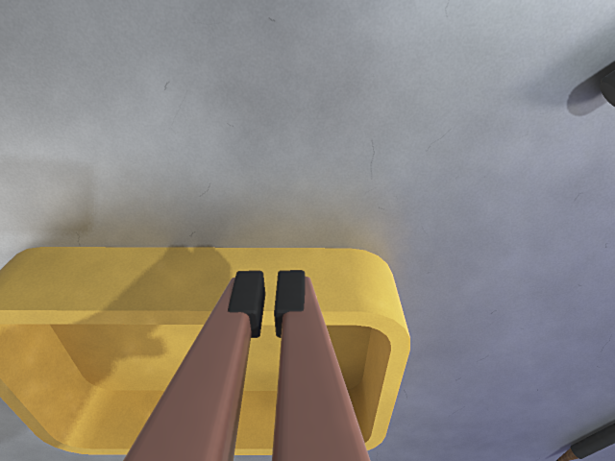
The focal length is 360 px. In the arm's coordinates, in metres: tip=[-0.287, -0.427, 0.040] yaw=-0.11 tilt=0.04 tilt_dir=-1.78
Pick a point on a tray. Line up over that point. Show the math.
Tray: pixel (135, 364)
Going straight down, the gripper lands at: (282, 188)
Gap right in the image ≈ -0.088 m
Gap up in the image ≈ -0.109 m
Image right, in the arm's axes = (cos(yaw), sin(yaw)) = (cos(-0.11), sin(-0.11)) = (0.994, -0.110)
Image up, in the arm's axes = (-sin(yaw), cos(yaw)) = (0.110, 0.994)
Move = gap right × image right + gap up × image up = -0.088 × (0.994, -0.110) + (-0.109) × (0.110, 0.994) = (-0.099, -0.099) m
Target = tip + move = (-0.287, -0.427) + (-0.099, -0.099) = (-0.386, -0.526) m
Length of the move = √((-0.099)² + (-0.099)²) = 0.140 m
Lined up before the move (within 0.02 m)? 0.140 ≥ 0.02, so no
